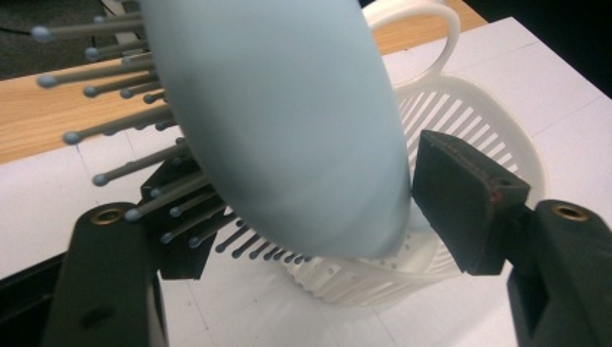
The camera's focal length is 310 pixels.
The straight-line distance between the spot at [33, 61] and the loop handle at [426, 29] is 127.7 centimetres.
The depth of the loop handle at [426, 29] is 39.0 centimetres.
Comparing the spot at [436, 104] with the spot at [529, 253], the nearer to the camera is the spot at [529, 253].
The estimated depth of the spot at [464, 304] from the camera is 21.0 centimetres.
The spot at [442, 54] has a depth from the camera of 15.9 centimetres.
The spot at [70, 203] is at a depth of 19.4 centimetres.
